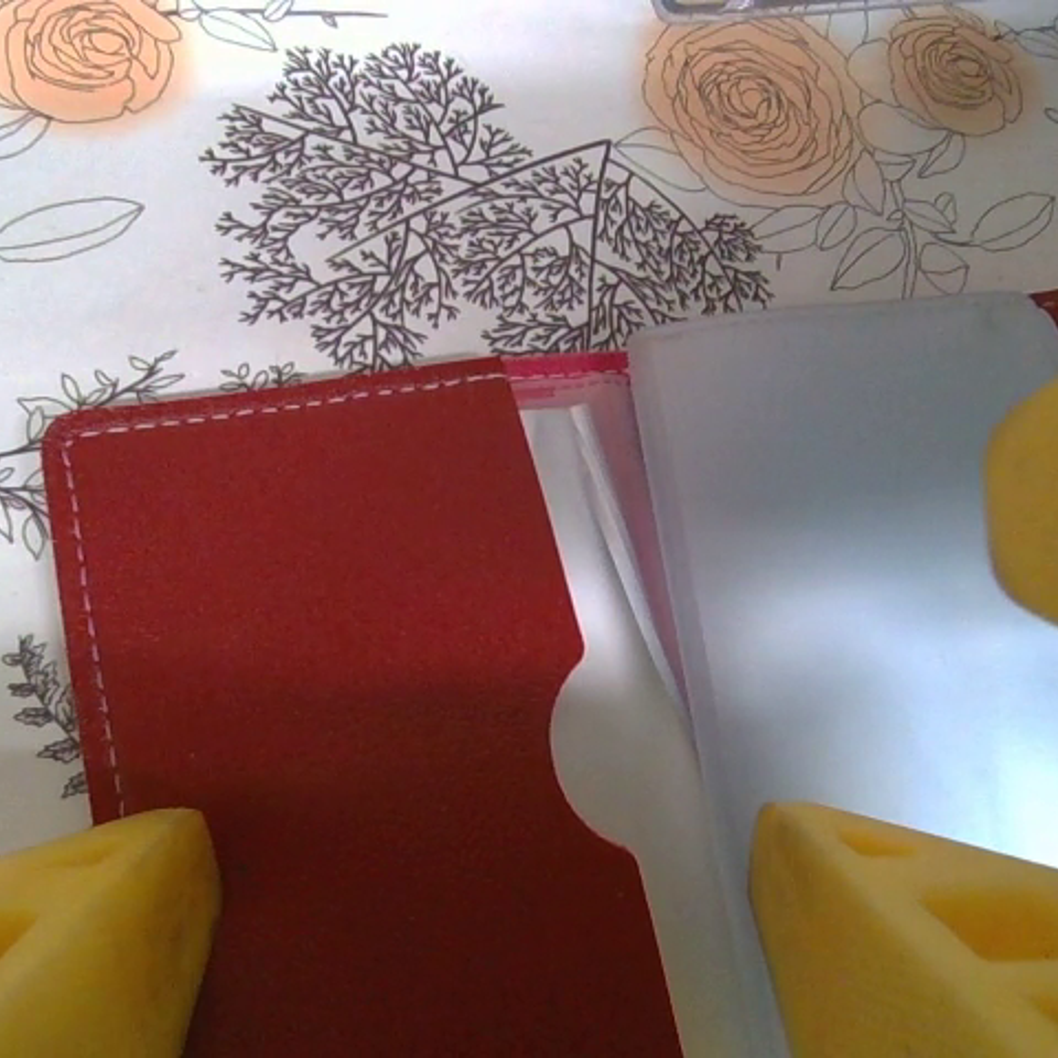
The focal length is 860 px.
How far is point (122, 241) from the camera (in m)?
0.117
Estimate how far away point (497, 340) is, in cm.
12.2
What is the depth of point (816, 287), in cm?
13.4
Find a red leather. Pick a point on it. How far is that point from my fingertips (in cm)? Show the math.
Where the fingertips would meet: at (482, 844), depth ≈ 9.4 cm
Red leather: at (322, 638), depth ≈ 10.5 cm
Forward = object depth − fingertip depth = 10.5 − 9.4 = 1.1 cm
Right of the fingertips ≈ -1.9 cm
Down from the fingertips ≈ -2.1 cm
Total distance = √(forward² + right² + down²) = √(1.1² + (-1.9)² + (-2.1)²) = 3.0 cm
